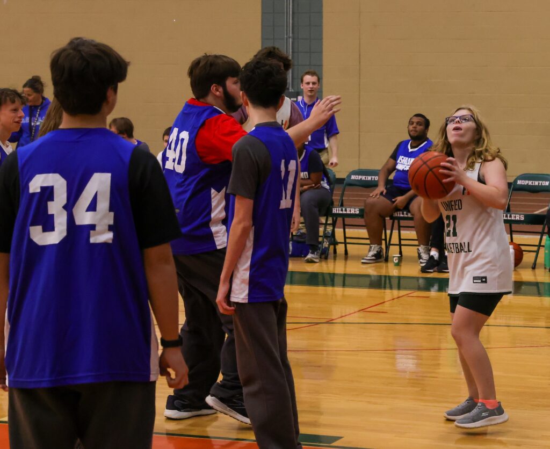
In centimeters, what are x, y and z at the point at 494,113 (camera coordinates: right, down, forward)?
(328, -167, 2295)

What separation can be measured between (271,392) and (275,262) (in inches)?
19.7

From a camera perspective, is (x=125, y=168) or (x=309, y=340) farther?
(x=309, y=340)

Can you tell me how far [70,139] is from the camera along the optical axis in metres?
3.80

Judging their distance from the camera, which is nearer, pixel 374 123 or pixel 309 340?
pixel 309 340

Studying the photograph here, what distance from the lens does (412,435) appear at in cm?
695

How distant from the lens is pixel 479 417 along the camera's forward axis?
705 cm

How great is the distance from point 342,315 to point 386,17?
39.7 ft

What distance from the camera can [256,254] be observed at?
5864 mm

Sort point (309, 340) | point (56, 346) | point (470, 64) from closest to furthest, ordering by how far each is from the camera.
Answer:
point (56, 346)
point (309, 340)
point (470, 64)

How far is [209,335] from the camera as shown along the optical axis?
739cm

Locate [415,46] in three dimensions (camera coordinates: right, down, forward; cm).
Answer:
(214, -269, 2331)

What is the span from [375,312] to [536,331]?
163cm

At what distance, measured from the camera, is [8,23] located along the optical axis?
2597 cm

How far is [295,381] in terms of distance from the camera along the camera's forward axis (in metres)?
8.68

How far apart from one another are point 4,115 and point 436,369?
2.93m

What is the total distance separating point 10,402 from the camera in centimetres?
385

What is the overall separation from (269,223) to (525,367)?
376cm

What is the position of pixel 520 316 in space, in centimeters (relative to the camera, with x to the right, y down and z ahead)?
(191, 71, 1192)

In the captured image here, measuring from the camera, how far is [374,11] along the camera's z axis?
23565 millimetres

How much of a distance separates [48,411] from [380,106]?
798 inches

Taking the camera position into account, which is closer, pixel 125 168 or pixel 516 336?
pixel 125 168

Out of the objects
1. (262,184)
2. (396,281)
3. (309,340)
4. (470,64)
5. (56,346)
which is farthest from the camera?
(470,64)
